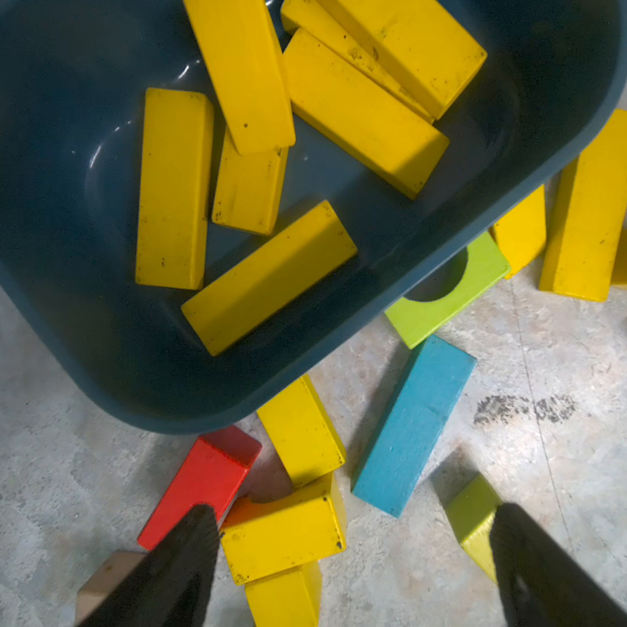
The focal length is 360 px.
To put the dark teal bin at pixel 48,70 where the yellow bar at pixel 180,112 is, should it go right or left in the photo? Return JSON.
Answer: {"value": "right"}
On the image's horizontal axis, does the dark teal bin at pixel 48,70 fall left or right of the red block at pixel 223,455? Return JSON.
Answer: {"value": "left"}
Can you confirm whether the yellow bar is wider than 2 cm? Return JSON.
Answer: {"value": true}
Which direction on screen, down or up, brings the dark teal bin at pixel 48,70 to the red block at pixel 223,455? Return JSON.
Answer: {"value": "down"}
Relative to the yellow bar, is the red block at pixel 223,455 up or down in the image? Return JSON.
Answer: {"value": "down"}
